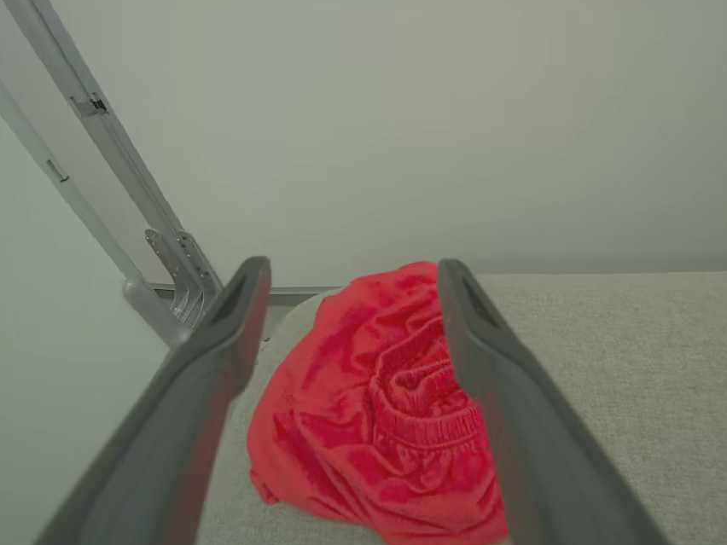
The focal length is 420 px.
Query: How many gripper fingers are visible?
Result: Two fingers
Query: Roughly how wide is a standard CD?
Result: About 12 cm
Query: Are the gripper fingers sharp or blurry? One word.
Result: Blurry
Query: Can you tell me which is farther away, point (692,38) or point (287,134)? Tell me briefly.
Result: It's point (287,134).
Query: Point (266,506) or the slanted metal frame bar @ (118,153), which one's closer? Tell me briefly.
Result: It's point (266,506).
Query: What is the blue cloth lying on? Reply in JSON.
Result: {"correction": "the cloth is red, not blue", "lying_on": "a grey, fabric-like surface"}
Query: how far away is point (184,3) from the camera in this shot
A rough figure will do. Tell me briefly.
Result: Somewhere near 48 cm.
